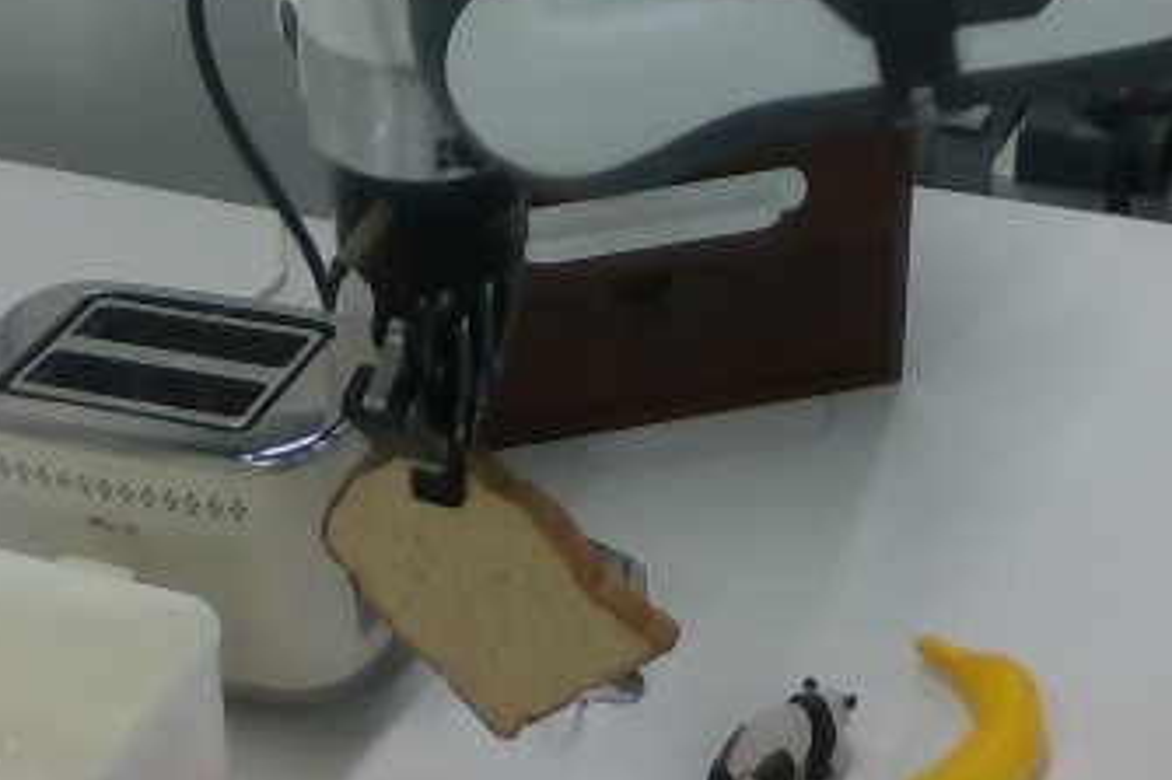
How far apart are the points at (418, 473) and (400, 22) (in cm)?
22.6
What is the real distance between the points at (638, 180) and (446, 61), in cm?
6.9
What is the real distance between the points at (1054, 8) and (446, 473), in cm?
37.6
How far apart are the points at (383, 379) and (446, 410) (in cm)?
5.3
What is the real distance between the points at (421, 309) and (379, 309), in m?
0.016
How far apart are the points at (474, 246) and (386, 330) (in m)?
0.051
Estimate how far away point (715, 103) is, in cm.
60.5
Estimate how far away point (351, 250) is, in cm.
80.3
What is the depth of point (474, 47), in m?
0.609
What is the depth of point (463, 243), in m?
0.784
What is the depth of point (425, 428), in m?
0.829
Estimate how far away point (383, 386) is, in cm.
80.5
